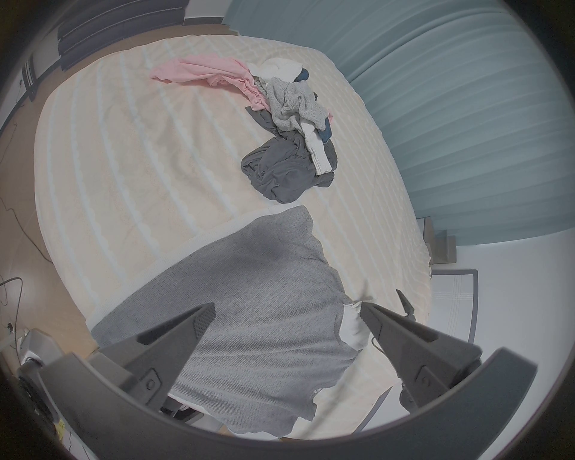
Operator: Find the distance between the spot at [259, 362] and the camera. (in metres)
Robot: 0.265
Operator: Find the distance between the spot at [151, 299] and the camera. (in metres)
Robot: 0.193
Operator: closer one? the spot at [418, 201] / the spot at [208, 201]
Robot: spot at [208, 201]
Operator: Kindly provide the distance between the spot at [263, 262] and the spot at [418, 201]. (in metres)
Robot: 1.511
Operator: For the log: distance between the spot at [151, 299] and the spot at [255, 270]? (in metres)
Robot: 0.194
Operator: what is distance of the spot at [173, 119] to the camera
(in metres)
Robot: 0.239
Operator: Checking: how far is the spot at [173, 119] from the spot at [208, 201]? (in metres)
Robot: 0.206
